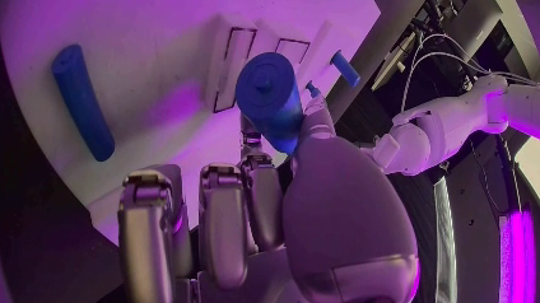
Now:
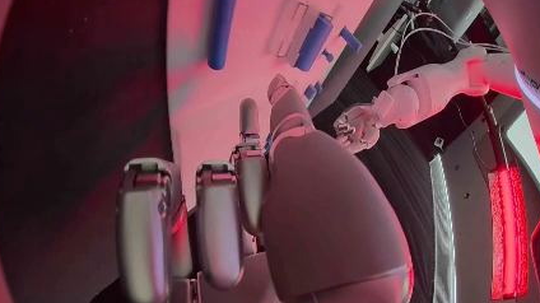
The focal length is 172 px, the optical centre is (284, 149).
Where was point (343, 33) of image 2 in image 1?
[335, 60]
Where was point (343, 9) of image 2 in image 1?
[334, 29]
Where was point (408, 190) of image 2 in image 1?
[410, 216]
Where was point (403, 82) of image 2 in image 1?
[411, 119]
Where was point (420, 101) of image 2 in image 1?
[432, 145]
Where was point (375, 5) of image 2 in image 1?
[381, 22]
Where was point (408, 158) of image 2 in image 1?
[411, 181]
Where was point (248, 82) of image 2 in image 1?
[184, 147]
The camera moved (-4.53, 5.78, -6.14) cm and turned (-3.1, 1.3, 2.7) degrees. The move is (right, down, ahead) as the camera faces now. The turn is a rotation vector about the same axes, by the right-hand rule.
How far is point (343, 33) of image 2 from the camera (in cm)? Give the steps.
In image 1: (335, 60)
Lens distortion: too large to triangulate
Depth by eye ≈ 26.4 cm
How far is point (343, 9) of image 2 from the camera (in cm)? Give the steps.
In image 1: (334, 29)
Lens distortion: too large to triangulate
Depth by eye ≈ 22.8 cm
